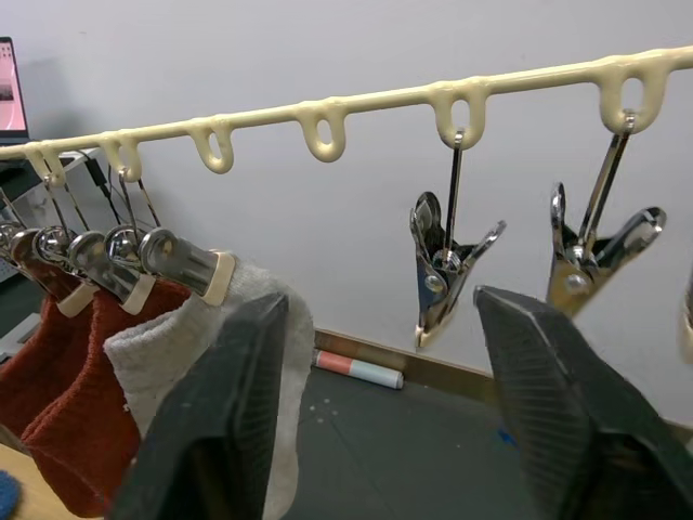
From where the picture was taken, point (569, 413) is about 66 mm away.
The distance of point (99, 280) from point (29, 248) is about 35 mm.
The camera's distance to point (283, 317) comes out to 93 mm.
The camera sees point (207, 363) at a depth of 72 mm.
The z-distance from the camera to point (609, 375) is 70 mm.
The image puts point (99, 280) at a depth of 171 mm.
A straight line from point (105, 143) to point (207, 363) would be 115 mm long.
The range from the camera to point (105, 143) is 149 mm.
